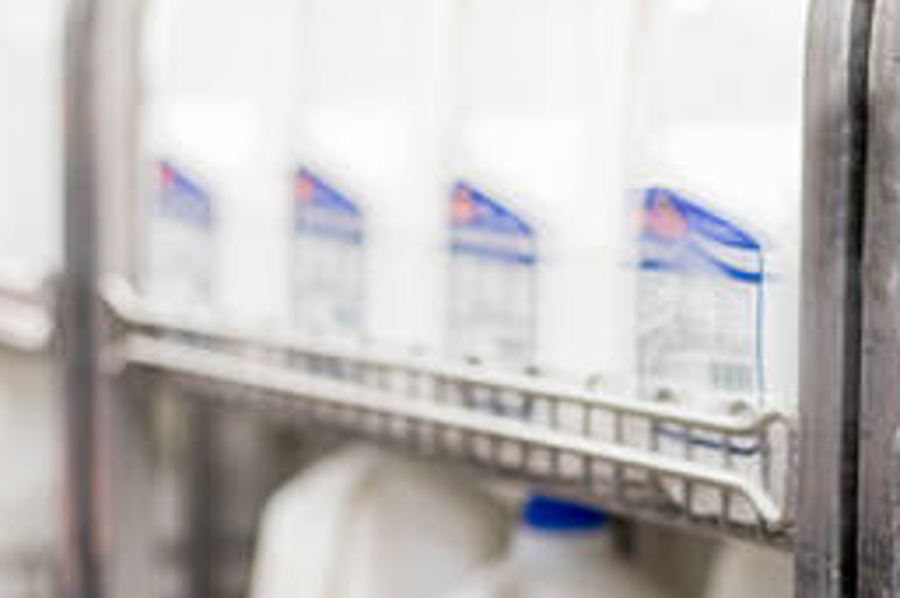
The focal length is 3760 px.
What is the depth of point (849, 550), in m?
1.26
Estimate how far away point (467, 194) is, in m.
1.51
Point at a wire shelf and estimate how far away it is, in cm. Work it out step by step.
Location: (495, 421)
Endpoints: (124, 337), (782, 491)
Size in pixels = √((782 - 124)² + (491 - 337)²) = 676 px
Actual size ≈ 26.2 cm
Depth = focal length · actual size / size in pixels = 3760 · 26.2 / 676 = 145.7 cm
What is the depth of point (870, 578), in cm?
124.9
